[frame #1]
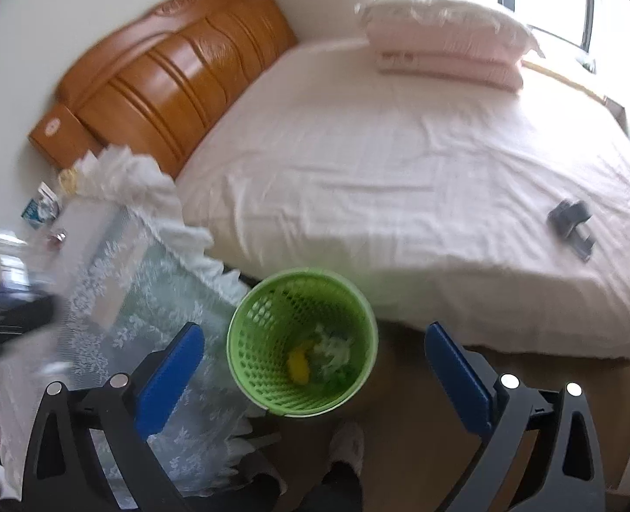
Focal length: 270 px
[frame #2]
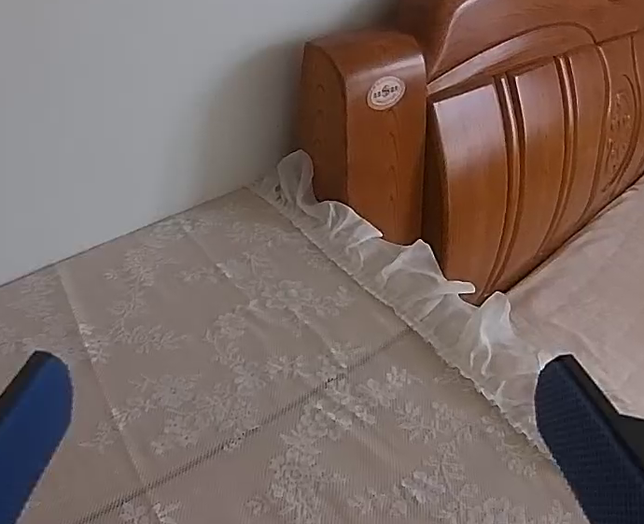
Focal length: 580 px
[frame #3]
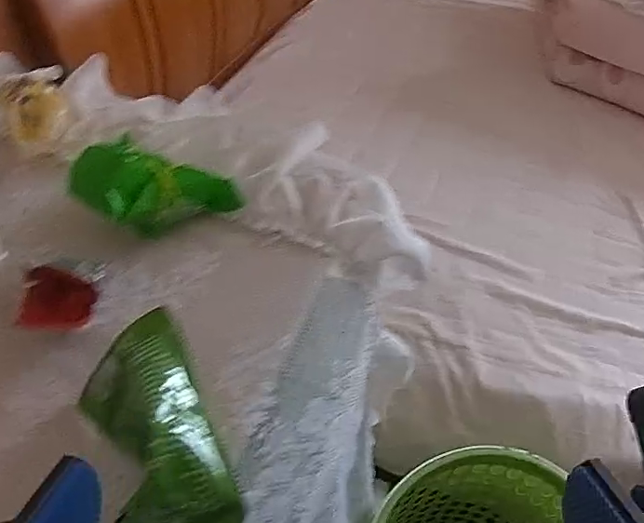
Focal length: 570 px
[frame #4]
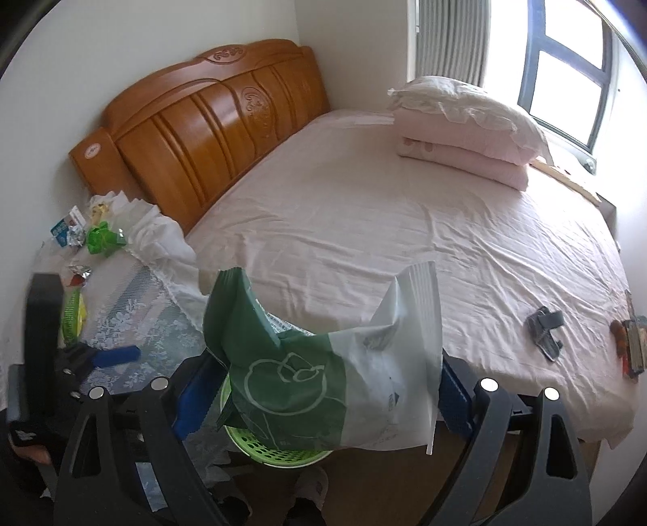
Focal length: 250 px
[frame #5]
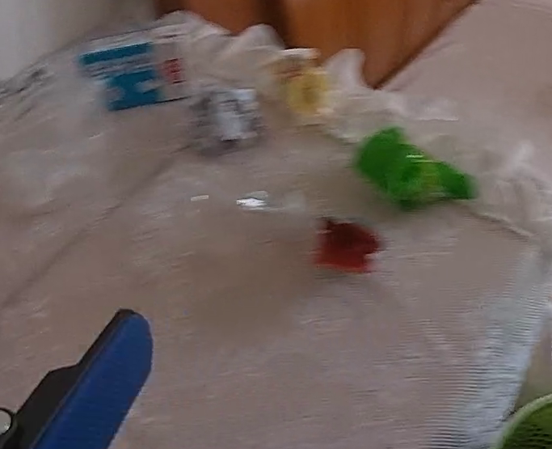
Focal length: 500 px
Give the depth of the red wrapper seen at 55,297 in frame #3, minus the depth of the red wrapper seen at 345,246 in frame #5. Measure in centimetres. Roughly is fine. -7
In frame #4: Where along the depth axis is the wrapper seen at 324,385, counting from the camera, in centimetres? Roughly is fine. 8
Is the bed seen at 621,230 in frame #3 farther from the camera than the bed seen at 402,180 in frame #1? Yes.
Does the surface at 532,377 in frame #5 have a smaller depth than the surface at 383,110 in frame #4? Yes.
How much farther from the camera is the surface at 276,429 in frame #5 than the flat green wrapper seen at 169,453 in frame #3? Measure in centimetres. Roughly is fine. 7
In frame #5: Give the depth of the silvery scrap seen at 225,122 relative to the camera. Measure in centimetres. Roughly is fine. 39
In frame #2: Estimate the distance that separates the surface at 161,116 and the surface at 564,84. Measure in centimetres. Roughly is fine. 67
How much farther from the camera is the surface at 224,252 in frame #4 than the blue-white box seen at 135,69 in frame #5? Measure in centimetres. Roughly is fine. 27
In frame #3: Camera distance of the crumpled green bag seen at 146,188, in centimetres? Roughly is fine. 31
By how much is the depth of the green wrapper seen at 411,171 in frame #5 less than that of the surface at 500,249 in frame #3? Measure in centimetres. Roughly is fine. 43
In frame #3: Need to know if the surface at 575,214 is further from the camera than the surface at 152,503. Yes.
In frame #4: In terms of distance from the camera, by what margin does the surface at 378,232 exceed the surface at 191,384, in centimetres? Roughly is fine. 65
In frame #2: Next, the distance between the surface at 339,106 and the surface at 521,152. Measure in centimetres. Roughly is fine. 37
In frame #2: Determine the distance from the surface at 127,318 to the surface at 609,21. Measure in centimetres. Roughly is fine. 100
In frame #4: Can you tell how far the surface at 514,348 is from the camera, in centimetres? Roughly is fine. 44
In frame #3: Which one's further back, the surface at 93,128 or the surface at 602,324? surface at 602,324
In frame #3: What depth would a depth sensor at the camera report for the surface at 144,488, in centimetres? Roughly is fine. 21
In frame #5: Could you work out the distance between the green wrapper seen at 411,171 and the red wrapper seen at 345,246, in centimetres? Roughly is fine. 8
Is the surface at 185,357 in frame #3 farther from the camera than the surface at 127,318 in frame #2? No.
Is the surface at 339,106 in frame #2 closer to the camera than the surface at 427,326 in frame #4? No.
